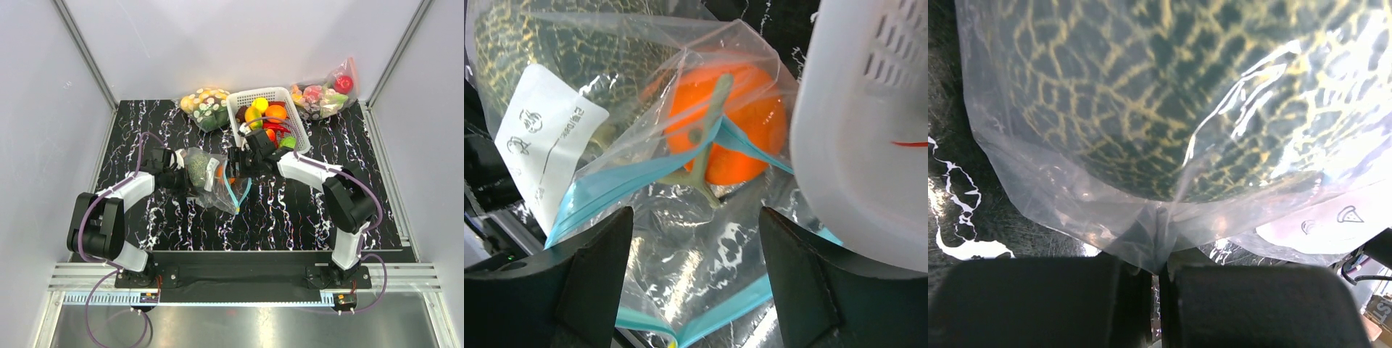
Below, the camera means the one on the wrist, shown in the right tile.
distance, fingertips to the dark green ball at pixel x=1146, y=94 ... 9 cm.
